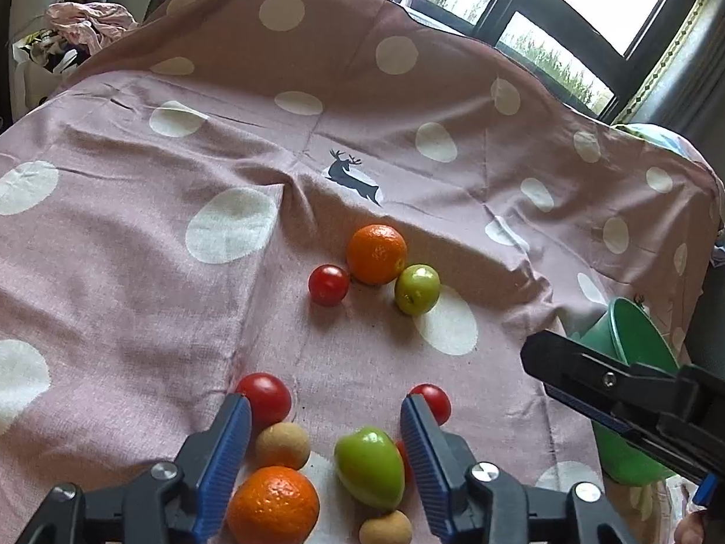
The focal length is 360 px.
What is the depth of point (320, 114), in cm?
41.8
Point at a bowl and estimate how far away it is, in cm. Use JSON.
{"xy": [629, 339], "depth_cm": 30.0}
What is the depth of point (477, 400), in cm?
24.0
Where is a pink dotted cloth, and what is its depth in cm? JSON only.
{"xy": [107, 280], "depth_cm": 19.1}
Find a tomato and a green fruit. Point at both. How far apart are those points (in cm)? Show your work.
Tomato: pixel (328, 285), depth ≈ 23.3 cm
Green fruit: pixel (416, 288), depth ≈ 24.8 cm
Offset in the image plane ≈ 6.2 cm
Depth offset = 24.8 − 23.3 = 1.5 cm
Total distance = √(offset in the image plane² + depth offset²) = √(6.2² + 1.5²) = 6.4 cm
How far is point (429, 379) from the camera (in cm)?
23.8
